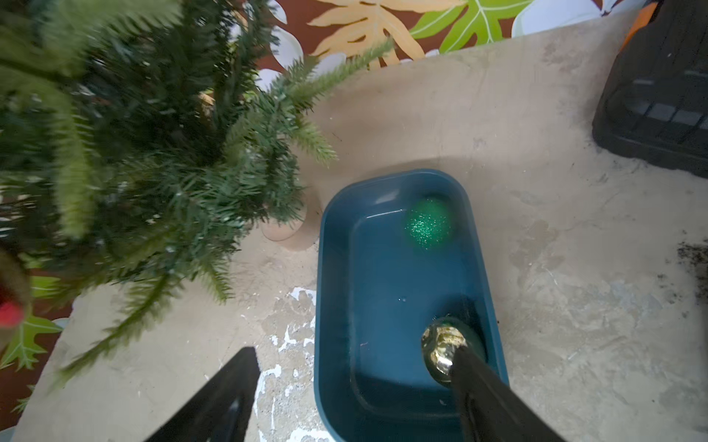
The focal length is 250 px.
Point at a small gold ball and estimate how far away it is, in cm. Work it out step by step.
Pixel: (441, 346)
Edges: (426, 365), (473, 329)
Apparent size = √((473 − 426)² + (365 − 329)²) = 59 px
Actual size ≈ 5.3 cm
Depth = focal length × actual size / apparent size = 250 × 5.3 / 59 = 22.5 cm
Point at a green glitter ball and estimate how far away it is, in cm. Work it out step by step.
Pixel: (428, 224)
Edges: (410, 238), (449, 208)
Apparent size = √((449 − 410)² + (238 − 208)²) = 49 px
Actual size ≈ 5.4 cm
Depth = focal length × actual size / apparent size = 250 × 5.4 / 49 = 27.6 cm
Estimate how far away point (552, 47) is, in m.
0.353
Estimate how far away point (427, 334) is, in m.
0.238
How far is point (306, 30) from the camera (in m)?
0.439
